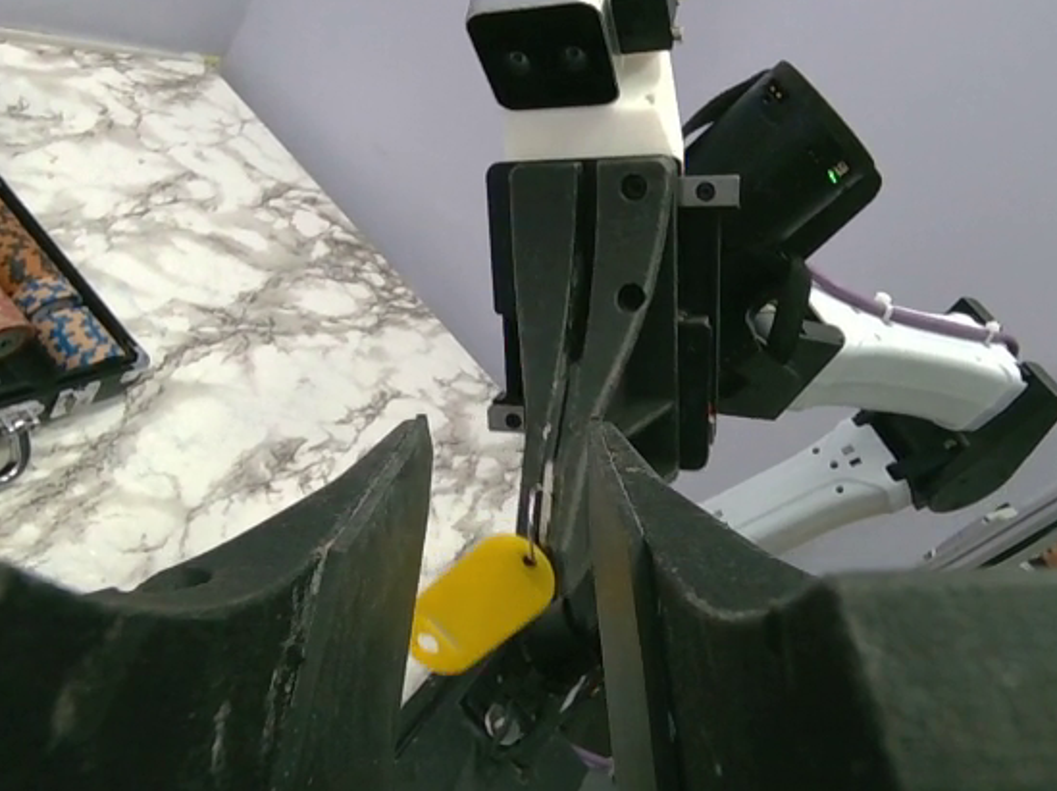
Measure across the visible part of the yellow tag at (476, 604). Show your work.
Actual span ~ 2.2 cm
Edges: (448, 571), (507, 639)
Span in the image = sqrt((507 - 448)**2 + (639 - 571)**2) = 90 px
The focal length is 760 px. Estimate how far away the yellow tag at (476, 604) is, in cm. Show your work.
Distance = focal length * actual span / span in the image = 760 * 2.2 / 90 = 18.6 cm
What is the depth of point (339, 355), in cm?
73.9
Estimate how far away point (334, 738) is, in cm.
7.9
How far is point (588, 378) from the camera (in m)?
0.204
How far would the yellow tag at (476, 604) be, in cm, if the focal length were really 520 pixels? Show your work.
Distance = focal length * actual span / span in the image = 520 * 2.2 / 90 = 12.7 cm
